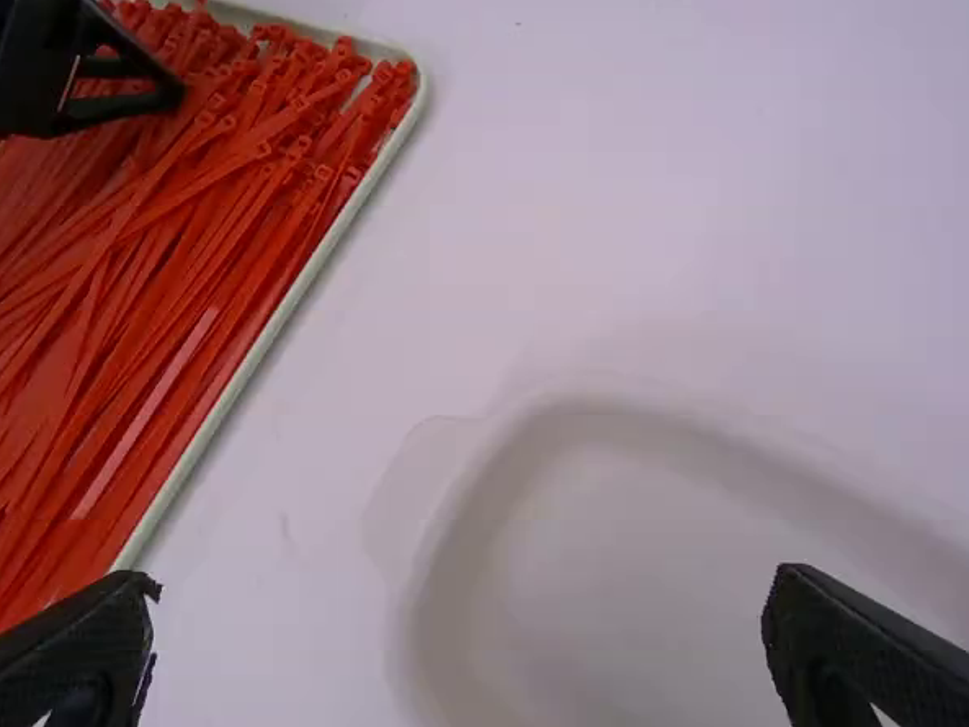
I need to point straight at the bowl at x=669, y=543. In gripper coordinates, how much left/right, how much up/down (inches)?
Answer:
right 3.1 / down 3.6
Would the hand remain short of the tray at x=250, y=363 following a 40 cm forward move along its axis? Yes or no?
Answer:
No.
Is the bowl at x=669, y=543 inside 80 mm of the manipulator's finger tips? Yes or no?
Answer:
No.
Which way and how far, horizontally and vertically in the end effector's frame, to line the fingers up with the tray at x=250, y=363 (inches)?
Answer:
left 3.9 / down 2.2
